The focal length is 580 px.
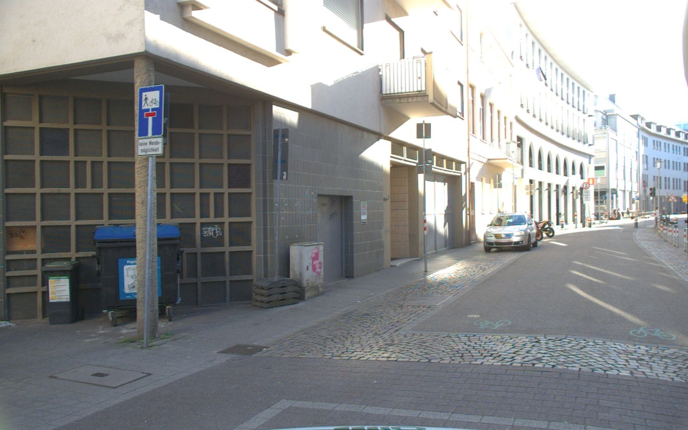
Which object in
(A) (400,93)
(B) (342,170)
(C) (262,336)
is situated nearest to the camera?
(C) (262,336)

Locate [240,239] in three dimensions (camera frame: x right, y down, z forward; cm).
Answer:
(-197, 48, 1048)

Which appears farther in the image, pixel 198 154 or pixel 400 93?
pixel 400 93

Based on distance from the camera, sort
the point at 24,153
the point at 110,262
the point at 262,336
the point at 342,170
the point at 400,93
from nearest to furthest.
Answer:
1. the point at 262,336
2. the point at 110,262
3. the point at 24,153
4. the point at 342,170
5. the point at 400,93

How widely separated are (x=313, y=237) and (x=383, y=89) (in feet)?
17.7

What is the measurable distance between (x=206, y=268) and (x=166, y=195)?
4.63 ft

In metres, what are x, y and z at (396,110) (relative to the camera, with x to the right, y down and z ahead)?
(1.36, -2.77, 16.71)

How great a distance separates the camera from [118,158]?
9733mm

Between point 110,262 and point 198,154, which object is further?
point 198,154

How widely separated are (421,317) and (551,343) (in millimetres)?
2495

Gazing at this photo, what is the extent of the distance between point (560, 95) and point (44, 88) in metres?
57.5

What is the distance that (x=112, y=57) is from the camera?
776 centimetres

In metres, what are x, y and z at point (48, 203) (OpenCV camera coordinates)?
(-4.89, -0.13, 9.38)

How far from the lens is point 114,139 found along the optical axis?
9.73 metres

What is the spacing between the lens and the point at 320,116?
40.8ft

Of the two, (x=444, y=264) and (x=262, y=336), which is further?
(x=444, y=264)

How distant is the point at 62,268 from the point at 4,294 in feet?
3.36

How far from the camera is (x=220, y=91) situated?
9.70 meters

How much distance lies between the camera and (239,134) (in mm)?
10499

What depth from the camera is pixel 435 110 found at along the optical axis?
16.6 metres

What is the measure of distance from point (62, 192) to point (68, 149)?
2.23 ft

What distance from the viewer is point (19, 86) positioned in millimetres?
9125

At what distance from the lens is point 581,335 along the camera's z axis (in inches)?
274
